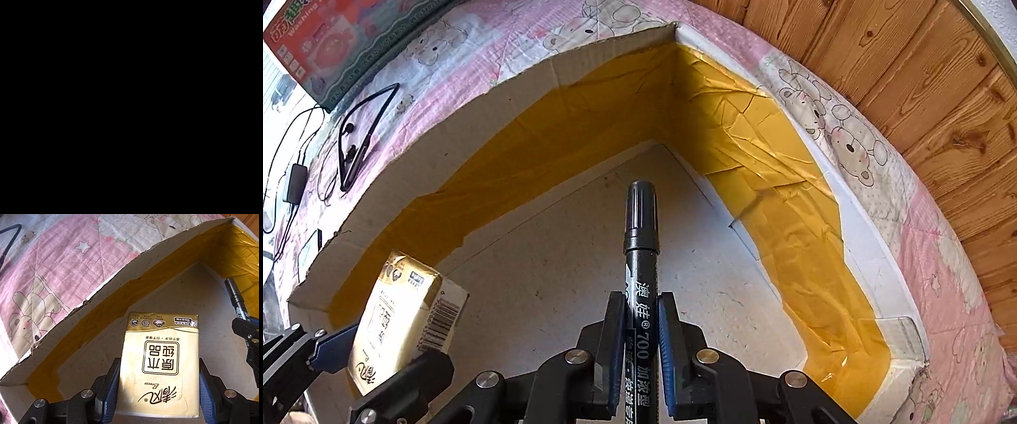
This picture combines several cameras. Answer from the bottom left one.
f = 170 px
Please tell me the depth of the spot at (211, 309) as seen from the camera. [centimetres] A rough figure will do. Just the number. -> 24
farther from camera: the gold tissue pack @ (160, 364) than the pink bear-print quilt @ (57, 222)? Write 1 for yes and 0 for no. -> 0
How far from the camera would you say the spot at (208, 354) is in centimetres? A rough figure will do. Just the number. -> 22
What's the distance to the spot at (109, 412) from the camera position in centimetres? A rough figure will do. Just the number. -> 7
What's the range from the camera to the spot at (151, 419) in centimetres? A rough figure will do. Just the number. -> 18
I'm wondering how far the spot at (137, 361) is from the pink bear-print quilt @ (57, 222). [centimetres] A rough figure will do. Just the number. -> 31
Give an estimate of the distance between the spot at (73, 364) and the gold tissue pack @ (160, 364). [centimetres] A rough figure will do. Just the number. -> 14
